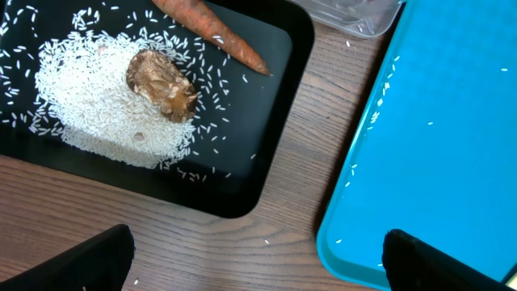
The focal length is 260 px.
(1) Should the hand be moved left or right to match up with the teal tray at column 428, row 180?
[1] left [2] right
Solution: 2
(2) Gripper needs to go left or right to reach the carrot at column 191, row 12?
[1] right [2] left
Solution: 2
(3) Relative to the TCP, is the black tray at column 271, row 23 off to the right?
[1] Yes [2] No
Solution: 1
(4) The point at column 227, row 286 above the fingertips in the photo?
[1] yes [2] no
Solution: 2
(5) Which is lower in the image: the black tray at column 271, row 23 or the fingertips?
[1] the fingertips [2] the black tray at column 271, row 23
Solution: 1
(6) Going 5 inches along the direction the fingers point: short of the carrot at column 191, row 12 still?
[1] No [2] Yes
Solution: 2
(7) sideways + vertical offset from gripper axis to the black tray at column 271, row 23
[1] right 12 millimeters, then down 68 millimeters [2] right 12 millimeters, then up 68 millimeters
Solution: 2
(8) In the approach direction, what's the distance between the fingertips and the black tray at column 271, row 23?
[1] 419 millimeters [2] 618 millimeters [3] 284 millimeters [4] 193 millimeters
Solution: 4
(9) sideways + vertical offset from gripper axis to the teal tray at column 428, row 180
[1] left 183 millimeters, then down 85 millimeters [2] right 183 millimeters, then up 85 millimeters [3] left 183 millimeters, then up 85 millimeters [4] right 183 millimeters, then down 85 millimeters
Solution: 4
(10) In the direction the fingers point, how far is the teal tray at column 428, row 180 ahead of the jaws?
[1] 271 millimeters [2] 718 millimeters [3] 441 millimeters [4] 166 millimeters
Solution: 4
